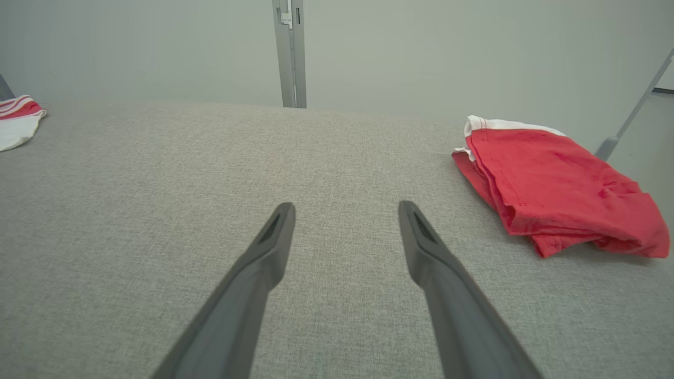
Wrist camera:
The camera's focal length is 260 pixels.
**Question:** Quick one: depth of the surface at (133, 202)?
**Answer:** ~240 mm.

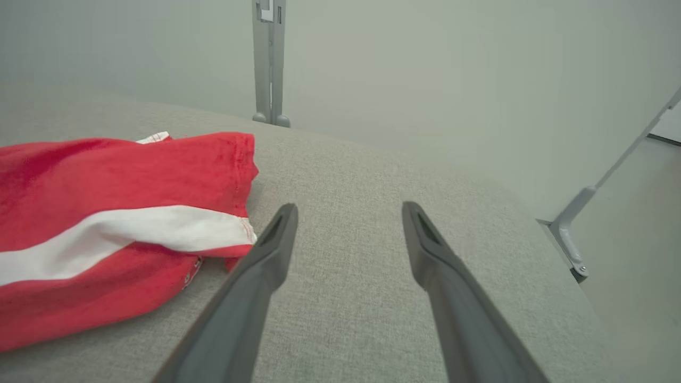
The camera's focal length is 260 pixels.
**Question:** Quick one: depth of the surface at (519, 66)?
**Answer:** ~612 mm.

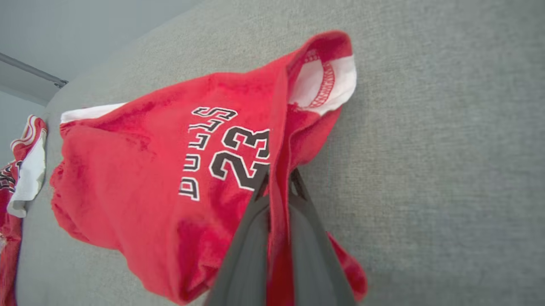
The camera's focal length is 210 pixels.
**Question:** Quick one: depth of the surface at (104, 146)?
**Answer:** ~179 mm.

